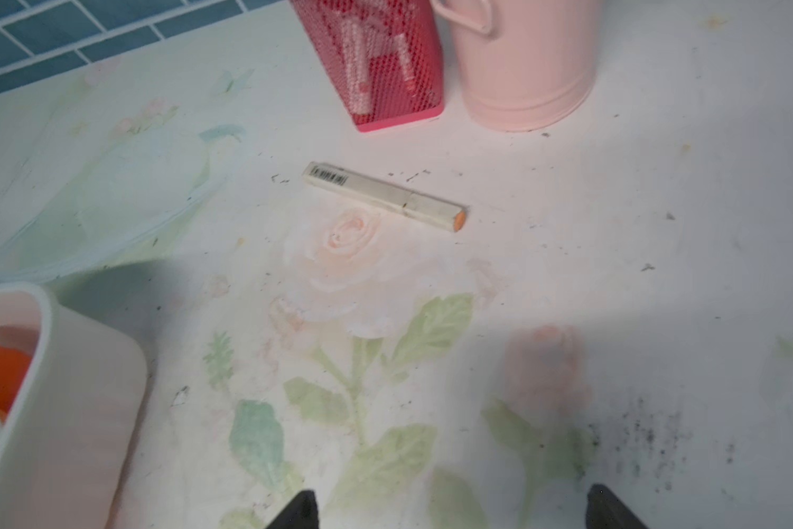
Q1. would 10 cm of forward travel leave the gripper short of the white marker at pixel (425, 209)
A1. Yes.

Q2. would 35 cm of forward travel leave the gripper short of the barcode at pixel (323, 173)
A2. No.

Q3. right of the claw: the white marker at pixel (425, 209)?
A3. No.

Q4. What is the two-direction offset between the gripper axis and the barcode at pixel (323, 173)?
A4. Left 90 mm, then up 48 mm.

